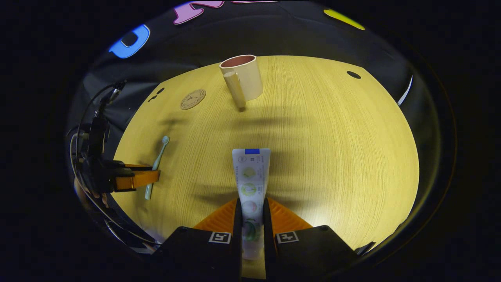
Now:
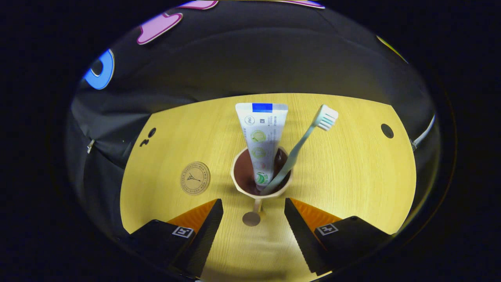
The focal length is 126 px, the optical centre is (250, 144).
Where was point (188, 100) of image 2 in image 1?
[194, 66]
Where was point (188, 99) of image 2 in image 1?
[194, 65]
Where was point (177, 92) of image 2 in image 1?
[187, 59]
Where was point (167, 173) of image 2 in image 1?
[169, 108]
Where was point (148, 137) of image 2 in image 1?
[157, 94]
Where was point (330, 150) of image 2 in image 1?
[295, 77]
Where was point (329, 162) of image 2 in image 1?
[294, 82]
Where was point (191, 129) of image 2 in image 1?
[194, 81]
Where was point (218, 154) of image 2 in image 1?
[213, 86]
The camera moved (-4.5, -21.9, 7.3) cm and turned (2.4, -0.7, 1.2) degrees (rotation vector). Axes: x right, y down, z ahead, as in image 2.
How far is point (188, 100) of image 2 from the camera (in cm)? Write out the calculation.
In image 1: (194, 66)
Lens distortion: too large to triangulate
Estimated depth: about 41.3 cm
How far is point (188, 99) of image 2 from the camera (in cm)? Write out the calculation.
In image 1: (194, 65)
Lens distortion: too large to triangulate
Estimated depth: about 40.1 cm
